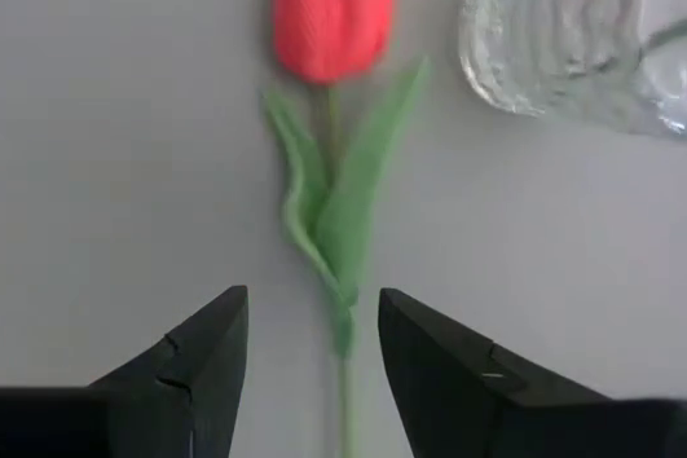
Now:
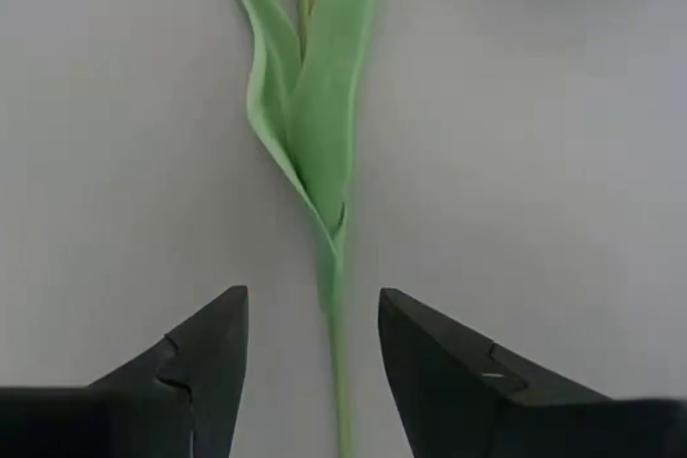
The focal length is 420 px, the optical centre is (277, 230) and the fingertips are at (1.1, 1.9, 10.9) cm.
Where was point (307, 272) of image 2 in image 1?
[320, 325]
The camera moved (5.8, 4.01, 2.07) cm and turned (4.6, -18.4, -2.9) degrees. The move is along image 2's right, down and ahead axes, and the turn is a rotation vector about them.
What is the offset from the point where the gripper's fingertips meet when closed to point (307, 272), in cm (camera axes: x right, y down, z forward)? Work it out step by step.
In image 1: (320, 325)
Lens distortion: small
Corrected for the turn = (320, 325) rotated by (-4.6, 18.4, 2.9) degrees = (462, 378)
Shift in x = 462 - 307 = 155 px
Pixels from centre = 462 - 277 = 185 px
Depth = (focal length · move right - pixels from centre · move ahead) / shift = (420 · 5.8 - 185 · 2.07) / 155 = (2436 - 382.95) / 155 = 2053.05 / 155 = 13.2 cm
Right of the camera = (x - centre x) · depth / focal length = (307 - 277) · 13.2 / 420 = 0.9 cm
Down from the camera = (y - centre y) · depth / focal length = (272 - 230) · 13.2 / 420 = 1.3 cm
Offset = (right, down, depth) - fingertips = (0.9, 1.3, 13.2) - (1.1, 1.9, 10.9) = (-0.2, -0.6, 2.3) cm
Would closing now pinch that exact spot? no
